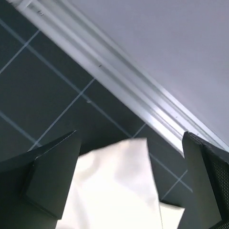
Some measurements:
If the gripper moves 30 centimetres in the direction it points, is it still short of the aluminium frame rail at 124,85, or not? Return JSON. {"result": false}
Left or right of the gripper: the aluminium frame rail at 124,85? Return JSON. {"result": "left"}
